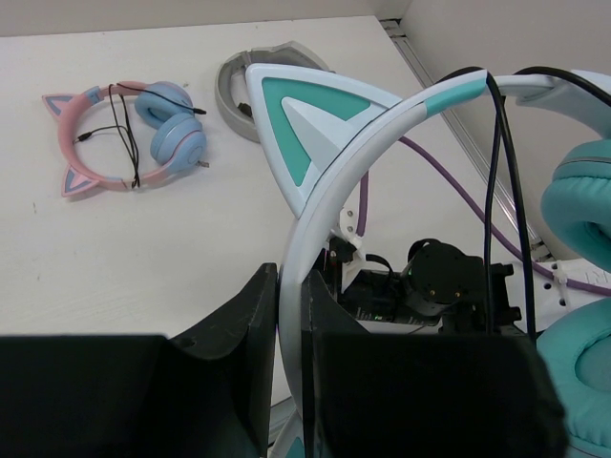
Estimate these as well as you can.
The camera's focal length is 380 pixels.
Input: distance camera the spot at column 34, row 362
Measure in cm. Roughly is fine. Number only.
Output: 3
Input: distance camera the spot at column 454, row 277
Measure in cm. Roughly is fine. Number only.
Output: 33
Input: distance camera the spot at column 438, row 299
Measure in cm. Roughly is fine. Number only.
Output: 32
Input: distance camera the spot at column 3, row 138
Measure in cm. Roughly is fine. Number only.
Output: 54
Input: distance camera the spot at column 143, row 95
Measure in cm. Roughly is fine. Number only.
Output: 56
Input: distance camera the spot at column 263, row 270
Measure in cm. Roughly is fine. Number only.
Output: 14
